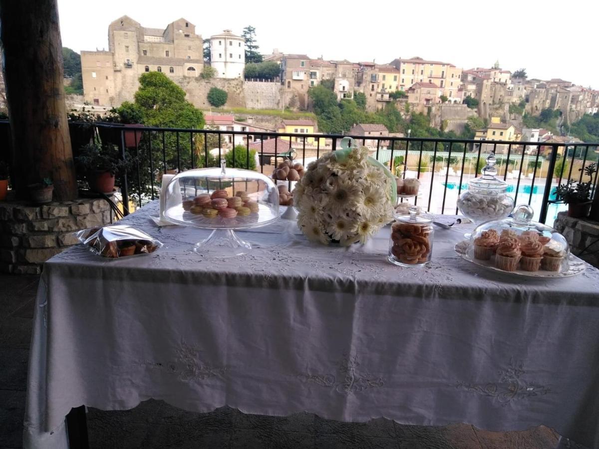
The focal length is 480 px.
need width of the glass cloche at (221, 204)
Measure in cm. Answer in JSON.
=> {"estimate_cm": 28}
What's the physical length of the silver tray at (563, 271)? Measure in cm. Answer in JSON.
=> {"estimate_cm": 32}
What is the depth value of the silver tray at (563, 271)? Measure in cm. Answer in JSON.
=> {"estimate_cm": 116}
